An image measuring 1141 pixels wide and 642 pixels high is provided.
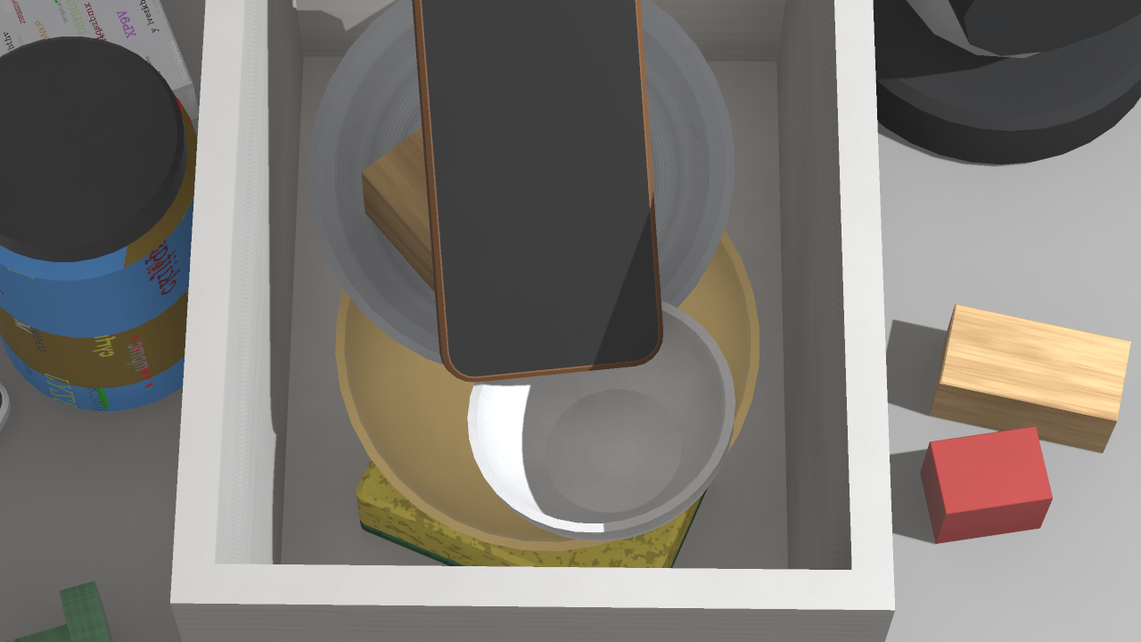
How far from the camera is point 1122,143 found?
1.196 m

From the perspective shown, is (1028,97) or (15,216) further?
(1028,97)

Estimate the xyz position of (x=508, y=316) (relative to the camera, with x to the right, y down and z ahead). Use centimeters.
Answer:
(-1.9, -0.2, 100.6)

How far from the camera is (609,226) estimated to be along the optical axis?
101.0cm

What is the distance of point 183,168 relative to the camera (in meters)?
1.044

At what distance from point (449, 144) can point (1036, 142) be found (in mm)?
272

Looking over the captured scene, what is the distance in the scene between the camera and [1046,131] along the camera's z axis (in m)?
1.167

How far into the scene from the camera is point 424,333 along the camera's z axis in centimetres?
105.3

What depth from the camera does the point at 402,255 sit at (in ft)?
3.494

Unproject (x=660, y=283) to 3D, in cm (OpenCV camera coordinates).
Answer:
(3.0, -1.2, 105.3)

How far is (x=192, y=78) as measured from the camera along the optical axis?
3.945 feet

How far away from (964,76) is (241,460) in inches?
13.32

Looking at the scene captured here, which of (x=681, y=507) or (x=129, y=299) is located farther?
(x=129, y=299)

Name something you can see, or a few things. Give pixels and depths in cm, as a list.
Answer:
- bowl [609, 438]: 103.4 cm

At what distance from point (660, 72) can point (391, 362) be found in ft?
0.444

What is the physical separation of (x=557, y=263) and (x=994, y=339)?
19.7 cm

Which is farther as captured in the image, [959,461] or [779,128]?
[779,128]

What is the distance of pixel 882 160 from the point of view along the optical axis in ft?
3.911
